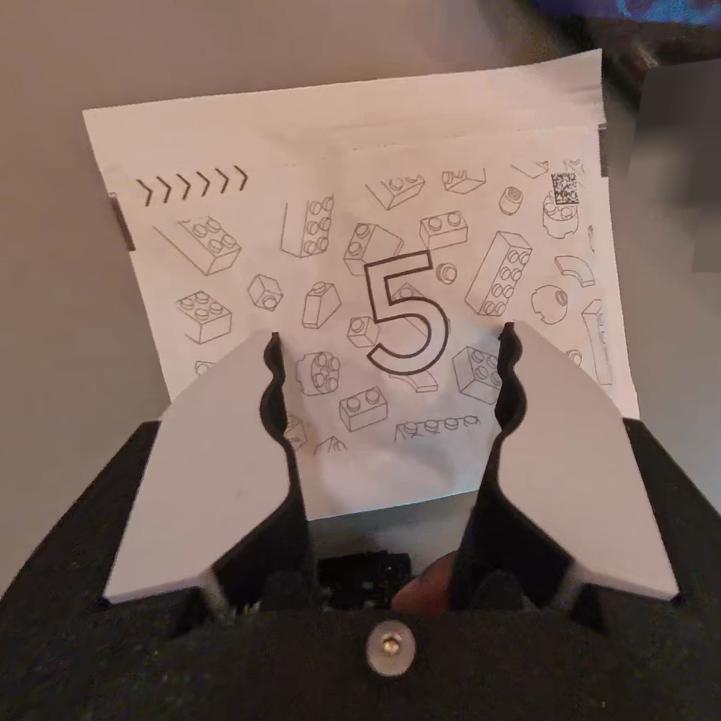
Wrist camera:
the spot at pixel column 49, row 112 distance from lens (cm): 13.7
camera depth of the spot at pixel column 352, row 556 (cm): 15.8
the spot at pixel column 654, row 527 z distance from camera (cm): 6.3
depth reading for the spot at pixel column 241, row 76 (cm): 14.0
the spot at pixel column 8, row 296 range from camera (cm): 14.3
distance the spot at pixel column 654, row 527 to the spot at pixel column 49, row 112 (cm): 19.0
